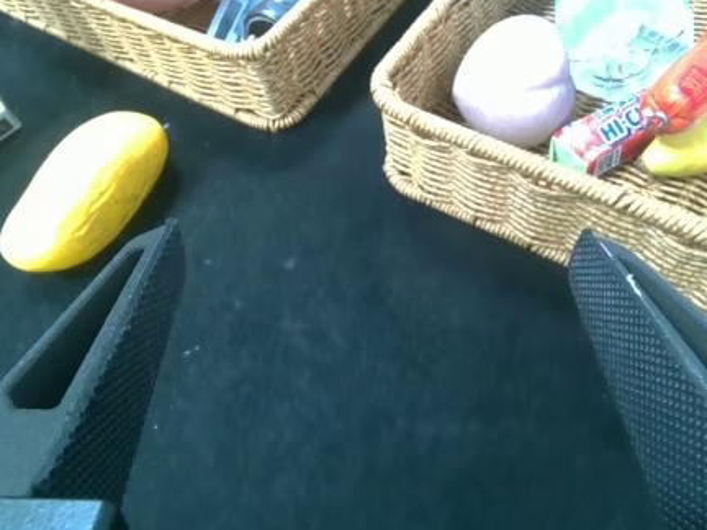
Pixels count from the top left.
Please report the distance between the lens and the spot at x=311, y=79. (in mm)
347 mm
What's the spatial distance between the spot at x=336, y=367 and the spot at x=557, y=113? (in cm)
17.7 cm
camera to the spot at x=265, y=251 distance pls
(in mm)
308 mm
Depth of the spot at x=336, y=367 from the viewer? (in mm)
267 mm
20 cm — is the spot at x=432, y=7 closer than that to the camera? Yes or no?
no
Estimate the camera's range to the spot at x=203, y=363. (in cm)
27.9 cm
